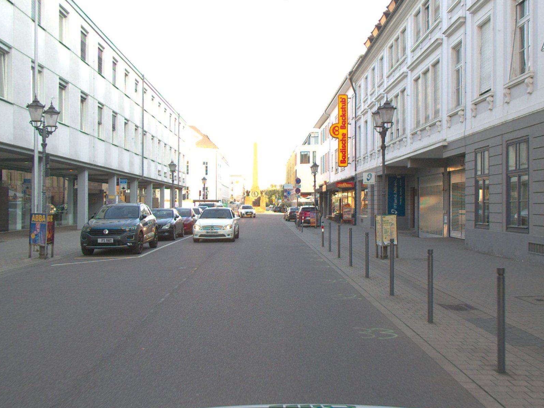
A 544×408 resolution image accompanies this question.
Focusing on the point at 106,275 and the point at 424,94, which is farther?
the point at 424,94

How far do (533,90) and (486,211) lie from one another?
4613mm

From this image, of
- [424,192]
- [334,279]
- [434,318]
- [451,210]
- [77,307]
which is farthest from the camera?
[424,192]

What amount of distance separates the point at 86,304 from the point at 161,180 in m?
46.4

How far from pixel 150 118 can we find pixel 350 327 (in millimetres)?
44348

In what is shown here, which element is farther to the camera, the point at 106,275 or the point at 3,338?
the point at 106,275

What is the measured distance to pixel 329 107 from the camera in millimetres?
56327

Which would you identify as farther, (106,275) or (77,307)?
(106,275)

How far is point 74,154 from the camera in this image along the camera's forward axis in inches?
1151

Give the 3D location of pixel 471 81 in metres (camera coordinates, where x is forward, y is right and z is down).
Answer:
(18.84, 6.91, -4.04)

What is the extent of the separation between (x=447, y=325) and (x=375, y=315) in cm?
101

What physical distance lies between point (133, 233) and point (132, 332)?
1087 centimetres

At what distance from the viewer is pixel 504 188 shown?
16252 millimetres

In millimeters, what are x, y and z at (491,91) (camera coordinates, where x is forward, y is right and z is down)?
(16973, 6839, -3355)

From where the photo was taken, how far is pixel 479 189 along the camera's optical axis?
60.1 feet

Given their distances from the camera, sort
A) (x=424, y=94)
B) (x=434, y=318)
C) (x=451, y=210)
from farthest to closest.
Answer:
(x=451, y=210) → (x=424, y=94) → (x=434, y=318)

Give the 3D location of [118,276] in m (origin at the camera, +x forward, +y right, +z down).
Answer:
(11.84, -3.29, 1.49)

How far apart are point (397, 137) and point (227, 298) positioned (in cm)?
2294

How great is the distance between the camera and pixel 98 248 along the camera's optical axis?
16.7 meters

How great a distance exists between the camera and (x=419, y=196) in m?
32.0

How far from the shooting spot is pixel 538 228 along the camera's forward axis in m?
14.2

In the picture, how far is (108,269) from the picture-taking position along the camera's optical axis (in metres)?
13.2

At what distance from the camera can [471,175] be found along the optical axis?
18865 mm
